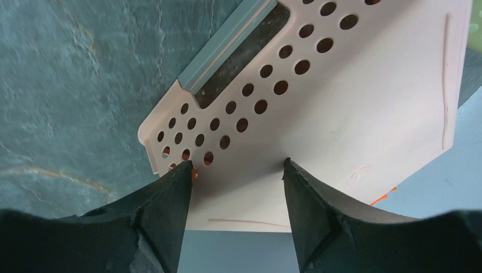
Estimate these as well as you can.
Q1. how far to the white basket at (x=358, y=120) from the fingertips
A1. 7.7 centimetres

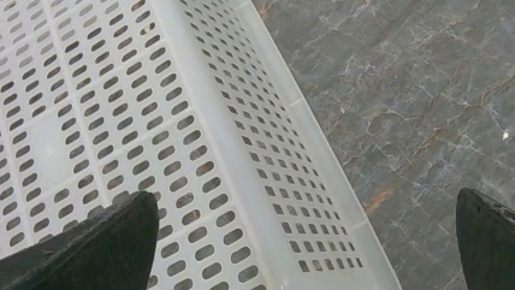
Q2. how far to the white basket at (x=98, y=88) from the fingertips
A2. 18.8 centimetres

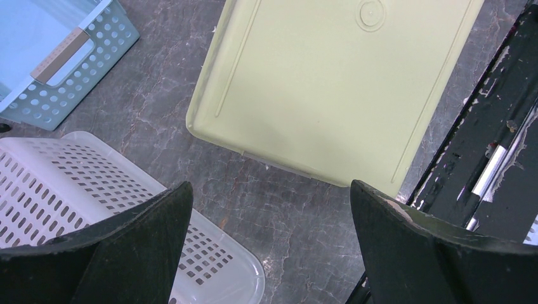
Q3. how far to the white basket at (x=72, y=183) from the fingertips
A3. 22.7 centimetres

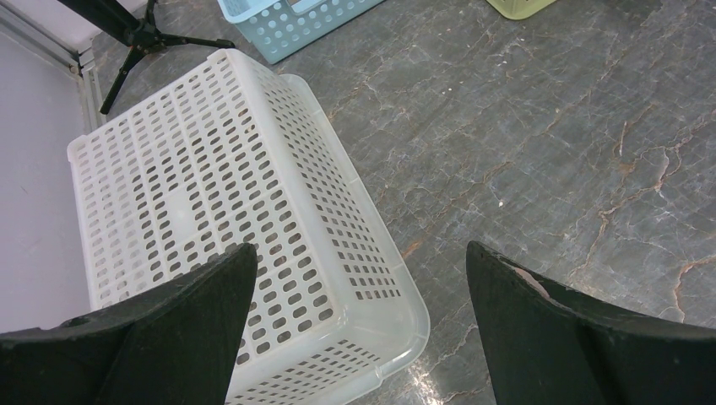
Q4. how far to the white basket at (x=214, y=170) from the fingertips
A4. 18.8 centimetres

